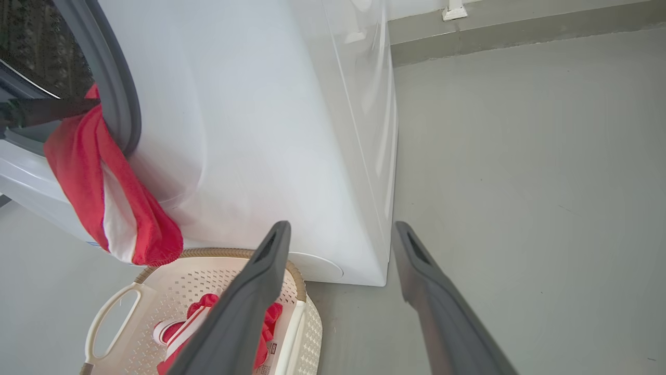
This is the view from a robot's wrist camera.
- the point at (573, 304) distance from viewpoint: 34.0 cm
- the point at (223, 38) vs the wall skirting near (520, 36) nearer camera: the point at (223, 38)
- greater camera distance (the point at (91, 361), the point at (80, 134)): the point at (91, 361)
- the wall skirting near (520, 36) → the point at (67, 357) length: 148.2 cm
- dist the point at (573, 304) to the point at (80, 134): 63.9 cm
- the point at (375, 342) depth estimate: 38.4 cm
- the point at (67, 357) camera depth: 53.2 cm
